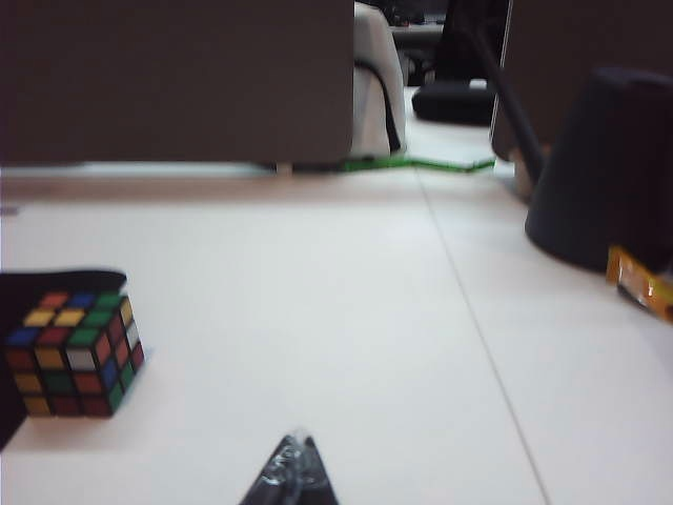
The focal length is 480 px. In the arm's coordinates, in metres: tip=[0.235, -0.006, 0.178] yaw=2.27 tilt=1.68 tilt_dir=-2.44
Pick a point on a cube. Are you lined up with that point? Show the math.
Cube: at (76, 355)
Going straight down, the gripper lands: below the picture
Gap right in the picture ≈ -0.157 m
Gap up in the picture ≈ 0.162 m
Picture right, in the arm's axes = (cos(yaw), sin(yaw)) = (cos(2.27), sin(2.27)) = (-0.644, 0.765)
Picture up, in the arm's axes = (-sin(yaw), cos(yaw)) = (-0.765, -0.644)
Move = gap right × picture right + gap up × picture up = -0.157 × (-0.644, 0.765) + 0.162 × (-0.765, -0.644) = (-0.023, -0.224) m
Target = tip + move = (0.235, -0.006) + (-0.023, -0.224) = (0.212, -0.230) m
Distance to move = √((-0.023)² + (-0.224)²) = 0.225 m
Lined up (within 0.02 m)? 0.225 ≥ 0.02, so no
